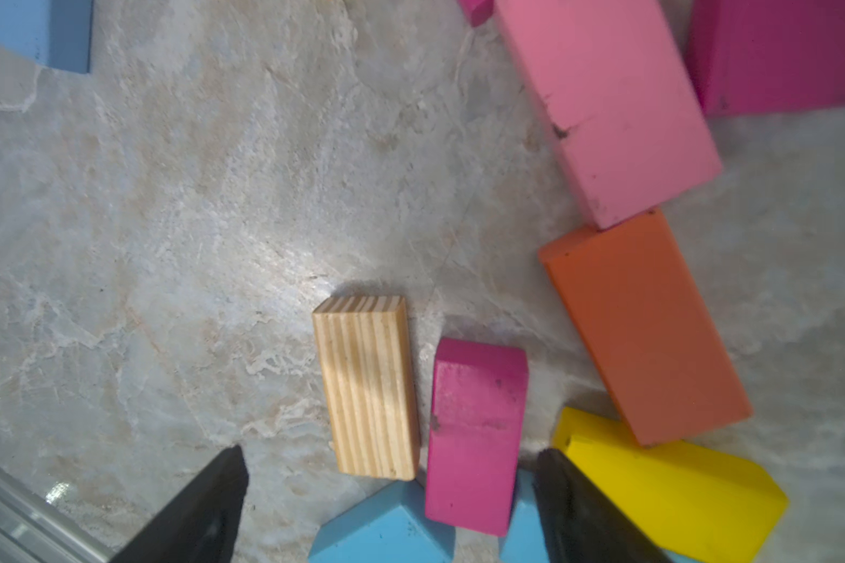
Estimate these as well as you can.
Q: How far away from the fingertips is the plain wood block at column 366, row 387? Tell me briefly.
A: The plain wood block at column 366, row 387 lies roughly 3.4 centimeters from the fingertips.
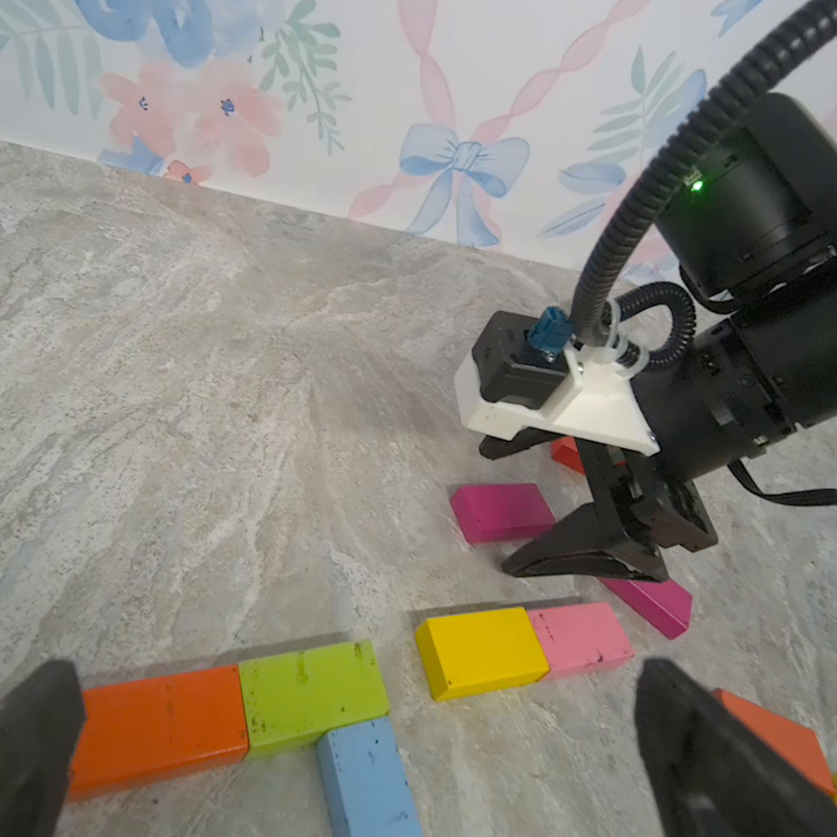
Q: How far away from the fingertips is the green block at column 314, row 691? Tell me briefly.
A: The green block at column 314, row 691 lies roughly 15.4 centimeters from the fingertips.
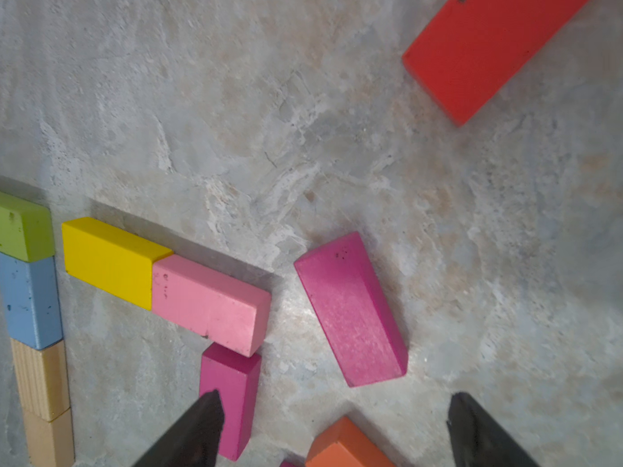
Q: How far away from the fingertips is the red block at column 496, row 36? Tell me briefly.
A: The red block at column 496, row 36 lies roughly 12.0 centimeters from the fingertips.
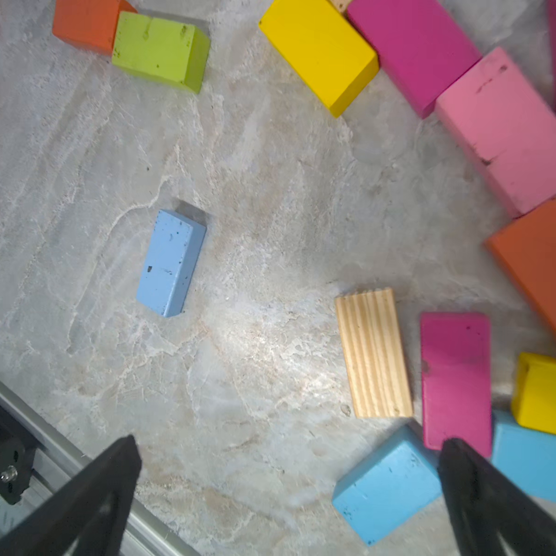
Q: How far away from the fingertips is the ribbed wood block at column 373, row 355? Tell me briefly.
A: The ribbed wood block at column 373, row 355 lies roughly 7.7 centimeters from the fingertips.
